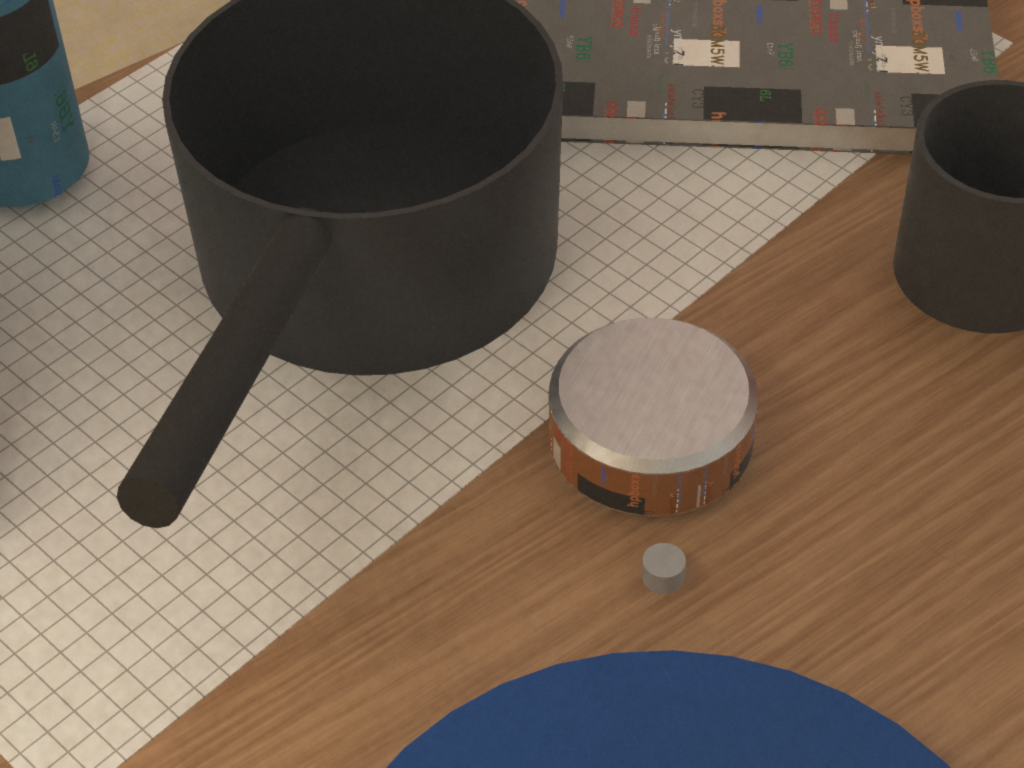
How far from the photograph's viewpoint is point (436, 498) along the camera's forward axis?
30.96 inches

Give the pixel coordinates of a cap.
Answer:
(663, 568)

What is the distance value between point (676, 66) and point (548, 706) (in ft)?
1.218

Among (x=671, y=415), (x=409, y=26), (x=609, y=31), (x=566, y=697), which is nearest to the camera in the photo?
(x=566, y=697)

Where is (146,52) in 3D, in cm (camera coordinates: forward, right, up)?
(241.8, -45.9, 41.7)

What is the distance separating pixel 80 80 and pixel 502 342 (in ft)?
5.470

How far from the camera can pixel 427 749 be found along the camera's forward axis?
686mm

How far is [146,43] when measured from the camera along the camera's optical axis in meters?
2.431

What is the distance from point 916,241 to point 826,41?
6.37 inches

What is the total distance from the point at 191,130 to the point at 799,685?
0.366 meters

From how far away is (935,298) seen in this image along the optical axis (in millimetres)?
842

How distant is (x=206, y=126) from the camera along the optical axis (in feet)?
2.855

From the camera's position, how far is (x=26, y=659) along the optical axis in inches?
29.03

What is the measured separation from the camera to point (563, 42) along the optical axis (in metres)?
0.957

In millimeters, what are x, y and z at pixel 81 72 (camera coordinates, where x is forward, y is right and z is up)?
(2394, -536, 388)

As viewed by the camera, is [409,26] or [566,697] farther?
[409,26]

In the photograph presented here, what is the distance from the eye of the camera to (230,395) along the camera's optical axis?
0.678m

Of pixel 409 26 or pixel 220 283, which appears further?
pixel 409 26
